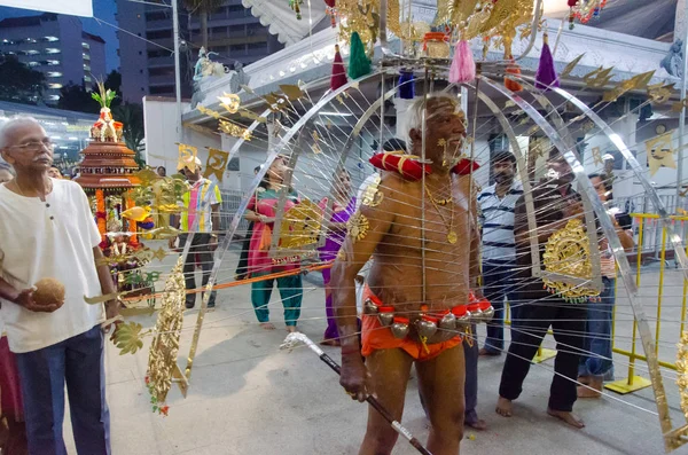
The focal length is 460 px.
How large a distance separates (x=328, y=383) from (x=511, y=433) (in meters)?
1.27

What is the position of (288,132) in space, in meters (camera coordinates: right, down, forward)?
(-0.19, -0.33, 1.59)

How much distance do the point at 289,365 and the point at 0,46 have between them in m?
16.6

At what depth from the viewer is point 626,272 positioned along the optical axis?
4.25ft

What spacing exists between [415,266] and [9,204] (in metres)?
1.58

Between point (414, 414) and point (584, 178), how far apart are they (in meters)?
1.99

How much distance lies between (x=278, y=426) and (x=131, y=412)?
980mm

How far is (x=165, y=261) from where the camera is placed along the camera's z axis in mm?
4664

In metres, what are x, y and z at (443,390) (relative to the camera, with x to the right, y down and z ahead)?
(0.38, 0.63, 1.78)

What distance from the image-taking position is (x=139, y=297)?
1292 millimetres

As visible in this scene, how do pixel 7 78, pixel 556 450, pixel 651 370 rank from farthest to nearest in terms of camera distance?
1. pixel 7 78
2. pixel 556 450
3. pixel 651 370

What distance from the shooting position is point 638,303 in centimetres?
129

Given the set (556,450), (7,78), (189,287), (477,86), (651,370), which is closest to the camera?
(651,370)

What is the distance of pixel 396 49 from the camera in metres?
3.73

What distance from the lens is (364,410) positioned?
2.96 meters

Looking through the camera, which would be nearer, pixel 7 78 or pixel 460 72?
pixel 460 72

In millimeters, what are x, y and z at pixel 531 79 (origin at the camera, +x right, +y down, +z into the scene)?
(662, -522, 1633)

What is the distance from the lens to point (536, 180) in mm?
2396

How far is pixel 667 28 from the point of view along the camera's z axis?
23.6ft

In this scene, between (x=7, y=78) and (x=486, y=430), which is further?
(x=7, y=78)

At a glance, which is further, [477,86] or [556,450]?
[556,450]

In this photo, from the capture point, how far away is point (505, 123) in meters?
1.96

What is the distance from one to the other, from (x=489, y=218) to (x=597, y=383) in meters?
1.34
